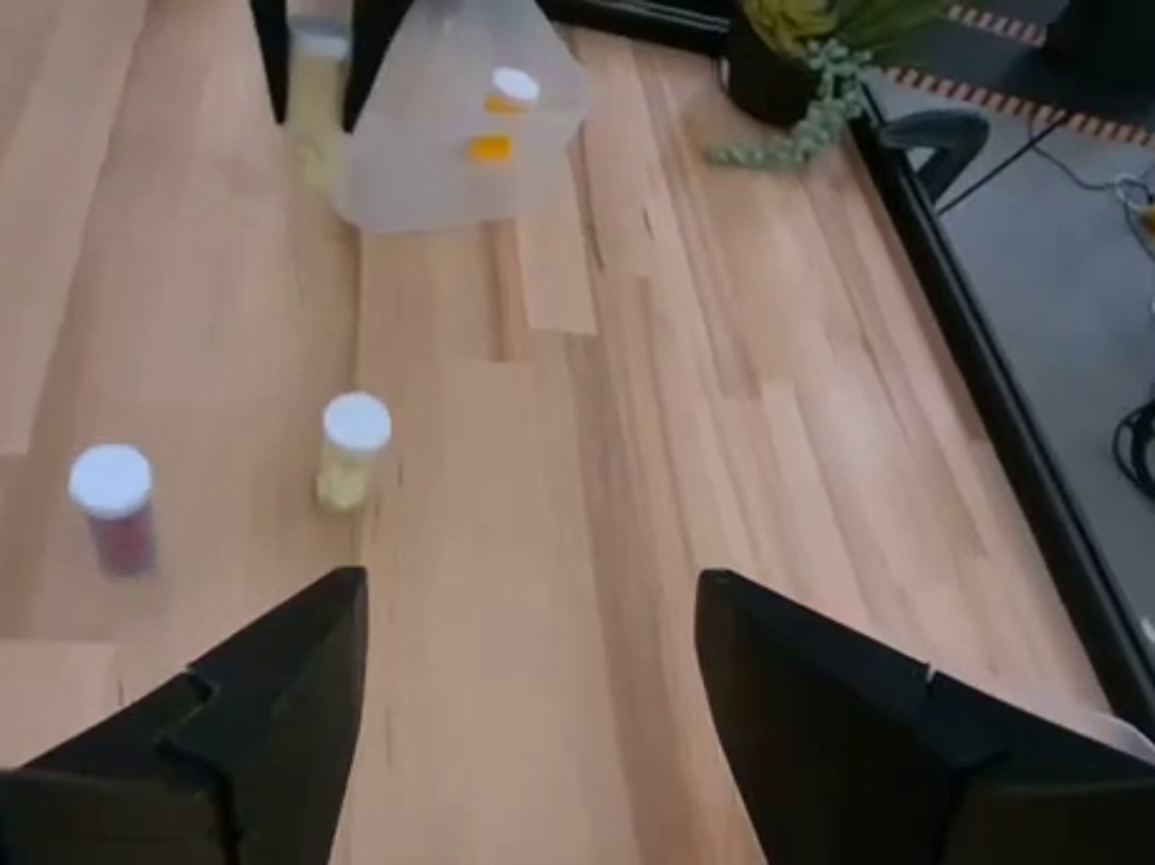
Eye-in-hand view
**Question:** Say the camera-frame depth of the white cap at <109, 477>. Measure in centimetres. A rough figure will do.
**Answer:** 28 centimetres

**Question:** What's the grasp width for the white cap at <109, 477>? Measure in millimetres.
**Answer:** 27 millimetres

